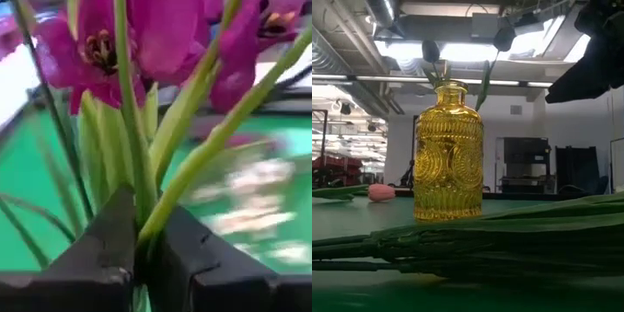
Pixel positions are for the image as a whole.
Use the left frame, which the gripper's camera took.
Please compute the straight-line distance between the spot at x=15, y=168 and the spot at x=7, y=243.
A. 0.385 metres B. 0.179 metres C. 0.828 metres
B. 0.179 metres
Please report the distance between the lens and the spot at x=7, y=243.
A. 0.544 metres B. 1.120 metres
A. 0.544 metres
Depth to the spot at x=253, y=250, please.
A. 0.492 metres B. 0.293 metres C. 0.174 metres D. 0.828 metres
A. 0.492 metres
